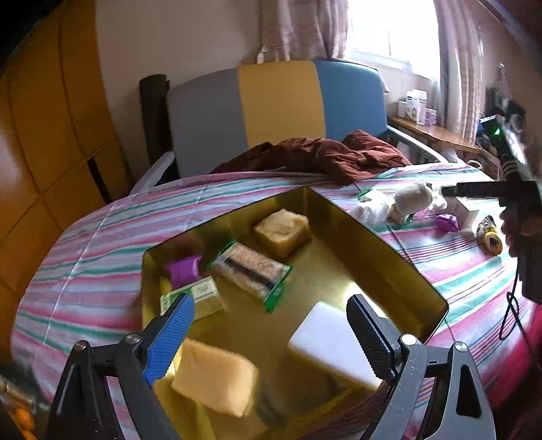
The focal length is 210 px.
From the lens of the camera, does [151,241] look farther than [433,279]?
Yes

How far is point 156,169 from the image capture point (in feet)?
2.45

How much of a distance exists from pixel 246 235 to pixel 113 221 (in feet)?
1.34

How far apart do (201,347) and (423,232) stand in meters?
0.38

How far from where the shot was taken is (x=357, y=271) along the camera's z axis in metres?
0.25

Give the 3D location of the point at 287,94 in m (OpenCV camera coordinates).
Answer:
(0.080, -0.659, 0.800)

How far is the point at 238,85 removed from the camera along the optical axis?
2.541ft

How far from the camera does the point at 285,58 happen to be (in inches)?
32.53

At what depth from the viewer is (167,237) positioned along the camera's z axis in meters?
0.36

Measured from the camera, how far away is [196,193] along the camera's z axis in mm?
473

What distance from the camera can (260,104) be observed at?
2.688 feet

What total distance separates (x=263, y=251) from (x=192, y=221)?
0.17 m

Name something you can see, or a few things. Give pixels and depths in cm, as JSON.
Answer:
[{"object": "yellow sponge", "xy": [215, 382], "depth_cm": 13.9}, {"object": "brown block", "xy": [283, 230], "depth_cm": 27.9}, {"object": "white block", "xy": [332, 342], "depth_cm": 16.6}, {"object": "green-and-white box", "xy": [203, 298], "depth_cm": 21.8}, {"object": "purple packet", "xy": [183, 271], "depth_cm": 25.4}, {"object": "gold tin", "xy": [379, 250], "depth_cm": 22.5}]

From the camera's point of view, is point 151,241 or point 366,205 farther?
point 151,241

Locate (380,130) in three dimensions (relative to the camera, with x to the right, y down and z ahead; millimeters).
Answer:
(590, -562, 887)

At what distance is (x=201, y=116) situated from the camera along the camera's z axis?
833 millimetres

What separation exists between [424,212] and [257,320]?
37.1cm

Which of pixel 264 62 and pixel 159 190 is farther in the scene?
pixel 264 62
